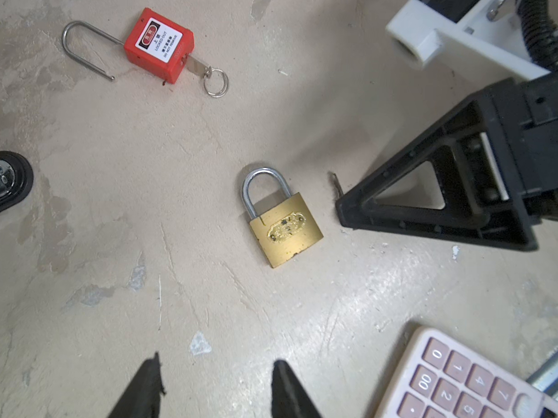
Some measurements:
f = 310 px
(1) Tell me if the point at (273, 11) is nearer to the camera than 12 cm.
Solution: nope
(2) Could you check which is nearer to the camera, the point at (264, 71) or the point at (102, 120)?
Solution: point at (102, 120)
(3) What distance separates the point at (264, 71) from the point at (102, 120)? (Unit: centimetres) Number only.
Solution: 14.5
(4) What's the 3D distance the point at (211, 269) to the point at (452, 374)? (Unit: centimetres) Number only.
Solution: 19.5
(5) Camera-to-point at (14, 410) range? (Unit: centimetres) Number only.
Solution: 19.6
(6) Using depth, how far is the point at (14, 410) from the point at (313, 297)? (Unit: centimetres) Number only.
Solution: 24.4
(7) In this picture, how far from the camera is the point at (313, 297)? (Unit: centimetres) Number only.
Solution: 26.1
